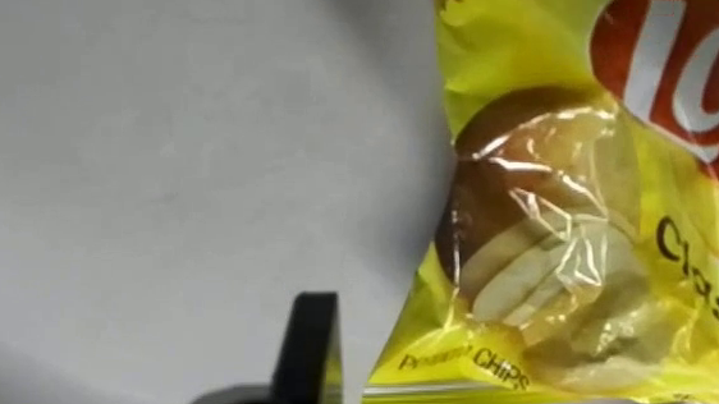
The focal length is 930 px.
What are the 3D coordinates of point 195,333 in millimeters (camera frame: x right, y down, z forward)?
(-42, 33, 240)

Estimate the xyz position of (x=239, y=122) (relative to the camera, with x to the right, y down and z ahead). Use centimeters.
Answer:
(-2.7, -1.8, 21.2)

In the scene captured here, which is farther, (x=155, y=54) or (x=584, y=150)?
(x=155, y=54)

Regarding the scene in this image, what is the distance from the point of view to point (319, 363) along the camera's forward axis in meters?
0.132

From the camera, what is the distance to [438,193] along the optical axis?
22.2 centimetres

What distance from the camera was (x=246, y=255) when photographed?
0.229m

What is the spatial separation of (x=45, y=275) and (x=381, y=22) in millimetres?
102

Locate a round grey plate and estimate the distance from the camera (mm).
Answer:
[10, 87], 206 mm

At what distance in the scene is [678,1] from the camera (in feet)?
0.466

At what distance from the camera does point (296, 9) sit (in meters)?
0.200

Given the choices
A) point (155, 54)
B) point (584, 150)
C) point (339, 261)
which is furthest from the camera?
point (339, 261)

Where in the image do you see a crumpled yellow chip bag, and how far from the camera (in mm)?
[665, 151], 161 mm

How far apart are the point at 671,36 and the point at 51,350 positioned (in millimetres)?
171

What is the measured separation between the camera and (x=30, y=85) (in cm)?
20.6

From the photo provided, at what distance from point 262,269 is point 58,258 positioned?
0.158 ft

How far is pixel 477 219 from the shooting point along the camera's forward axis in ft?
0.628

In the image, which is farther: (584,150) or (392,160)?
(392,160)

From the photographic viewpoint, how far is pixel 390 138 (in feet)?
0.704

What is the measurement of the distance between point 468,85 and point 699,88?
0.171ft
